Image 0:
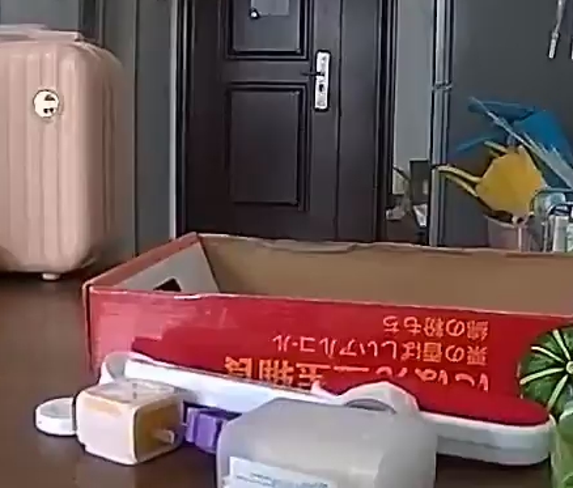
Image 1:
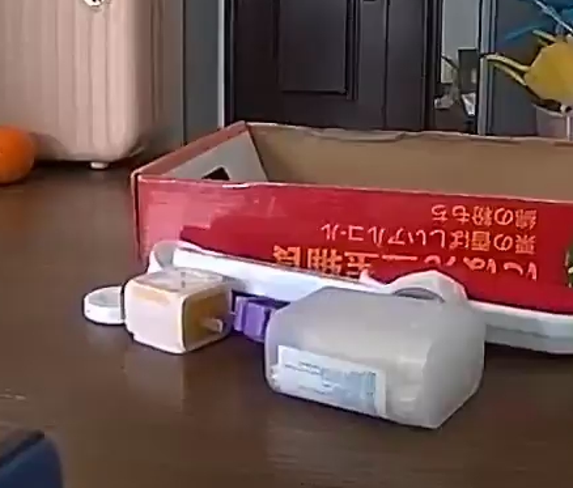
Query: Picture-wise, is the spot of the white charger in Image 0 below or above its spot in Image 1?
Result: below
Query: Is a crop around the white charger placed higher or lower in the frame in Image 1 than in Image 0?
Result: higher
